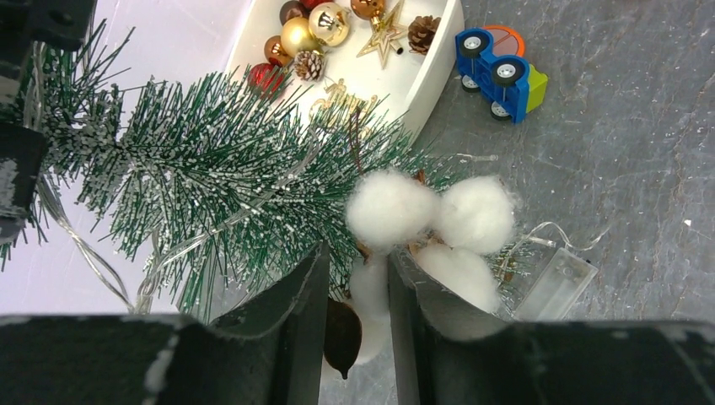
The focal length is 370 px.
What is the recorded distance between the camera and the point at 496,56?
33.1cm

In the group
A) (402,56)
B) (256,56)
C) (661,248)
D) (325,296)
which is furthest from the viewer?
(256,56)

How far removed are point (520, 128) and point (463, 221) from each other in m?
0.259

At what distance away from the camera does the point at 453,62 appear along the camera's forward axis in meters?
0.395

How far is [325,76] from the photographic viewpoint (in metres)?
0.536

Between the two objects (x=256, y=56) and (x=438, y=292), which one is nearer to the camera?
(x=438, y=292)

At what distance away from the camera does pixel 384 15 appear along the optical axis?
478 millimetres

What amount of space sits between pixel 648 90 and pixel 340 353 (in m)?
0.328

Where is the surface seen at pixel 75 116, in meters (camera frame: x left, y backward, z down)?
(0.090, -0.113, -0.028)

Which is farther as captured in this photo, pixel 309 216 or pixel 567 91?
pixel 567 91

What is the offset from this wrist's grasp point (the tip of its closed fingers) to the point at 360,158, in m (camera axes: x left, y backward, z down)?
(-0.001, -0.009, -0.038)

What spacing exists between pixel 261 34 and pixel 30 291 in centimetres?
52.3

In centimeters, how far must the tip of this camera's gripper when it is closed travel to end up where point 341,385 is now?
36.5

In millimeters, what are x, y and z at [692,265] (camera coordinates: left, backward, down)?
(-244, -268, 45)

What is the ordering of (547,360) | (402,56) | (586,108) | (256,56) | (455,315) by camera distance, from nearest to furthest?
(547,360) < (455,315) < (586,108) < (402,56) < (256,56)

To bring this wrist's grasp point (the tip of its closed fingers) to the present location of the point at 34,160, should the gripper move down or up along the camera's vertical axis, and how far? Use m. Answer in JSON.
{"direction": "up", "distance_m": 0.027}

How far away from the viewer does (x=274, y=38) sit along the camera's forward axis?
0.569 m

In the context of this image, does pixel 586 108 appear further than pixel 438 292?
Yes

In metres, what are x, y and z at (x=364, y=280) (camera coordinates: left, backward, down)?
(0.000, -0.144, 0.030)

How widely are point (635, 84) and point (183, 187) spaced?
35.6 cm

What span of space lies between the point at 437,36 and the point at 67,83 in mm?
302

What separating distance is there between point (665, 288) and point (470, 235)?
0.237 metres

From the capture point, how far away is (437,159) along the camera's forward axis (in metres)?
0.408

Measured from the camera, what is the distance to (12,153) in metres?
0.072

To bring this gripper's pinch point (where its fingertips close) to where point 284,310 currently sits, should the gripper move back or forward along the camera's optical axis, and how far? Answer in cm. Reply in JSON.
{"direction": "back", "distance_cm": 6.8}

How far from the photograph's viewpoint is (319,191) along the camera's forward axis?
148 millimetres

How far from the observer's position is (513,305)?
336 millimetres
